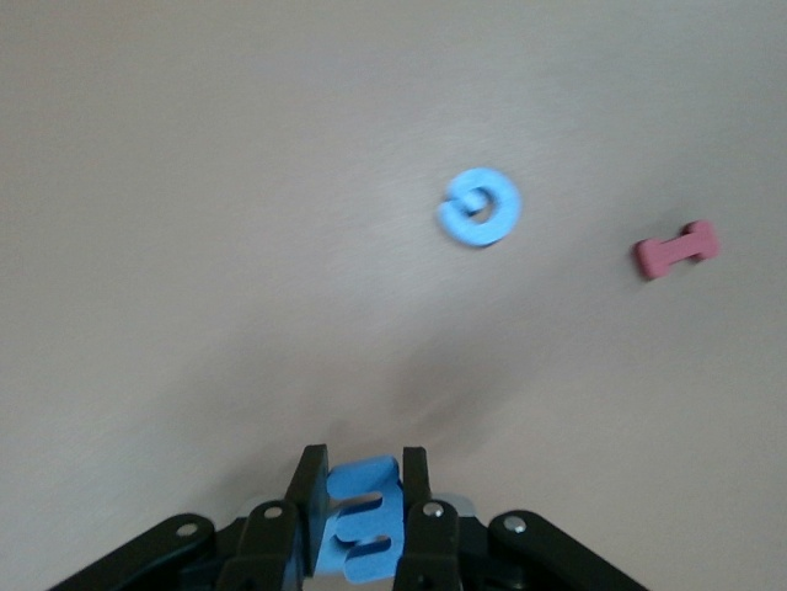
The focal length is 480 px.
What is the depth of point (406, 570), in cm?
8.8
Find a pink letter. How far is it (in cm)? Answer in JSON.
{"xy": [676, 250], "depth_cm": 20.1}
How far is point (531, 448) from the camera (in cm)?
20.6
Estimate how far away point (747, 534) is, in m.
0.208
